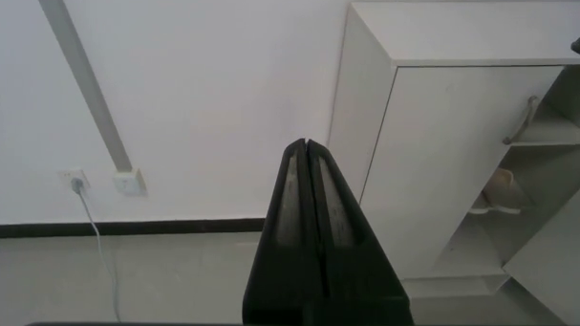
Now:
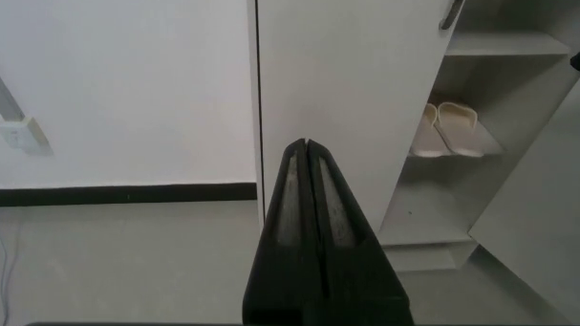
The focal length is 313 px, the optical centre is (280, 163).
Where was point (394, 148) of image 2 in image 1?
[457, 215]
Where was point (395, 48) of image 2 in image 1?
[472, 158]
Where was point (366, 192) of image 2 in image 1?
[428, 243]
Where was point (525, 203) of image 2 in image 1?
[555, 252]
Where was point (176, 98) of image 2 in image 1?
[262, 155]
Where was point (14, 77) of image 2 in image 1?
[134, 141]
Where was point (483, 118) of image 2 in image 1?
[518, 176]
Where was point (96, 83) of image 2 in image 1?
[199, 145]
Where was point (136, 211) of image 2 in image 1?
[211, 241]
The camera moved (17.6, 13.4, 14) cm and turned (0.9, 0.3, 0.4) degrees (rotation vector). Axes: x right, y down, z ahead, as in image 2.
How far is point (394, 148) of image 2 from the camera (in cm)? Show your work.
In image 1: (457, 215)
Lens distortion: small
Without the rotation = (457, 215) rotated by (-0.9, -0.3, -0.4) degrees = (456, 219)
Disparity in y = 219 - 148 = 71 px
Pixels from centre = 219 - 163 = 56 px
Depth = (focal length · move down - pixels from centre · move ahead) / disparity = (313 · 13.4 - 56 · 14) / 71 = (4194.2 - 784) / 71 = 3410.2 / 71 = 48.0 cm
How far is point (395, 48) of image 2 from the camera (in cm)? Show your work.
In image 1: (472, 158)
Lens distortion: small
Without the rotation = (472, 158) rotated by (-0.9, -0.3, -0.4) degrees = (470, 162)
Disparity in y = 162 - 48 = 114 px
Pixels from centre = 162 - 163 = -1 px
Depth = (focal length · move down - pixels from centre · move ahead) / disparity = (313 · 13.4 - (-1) · 14) / 114 = (4194.2 - (-14)) / 114 = 4208.2 / 114 = 36.9 cm
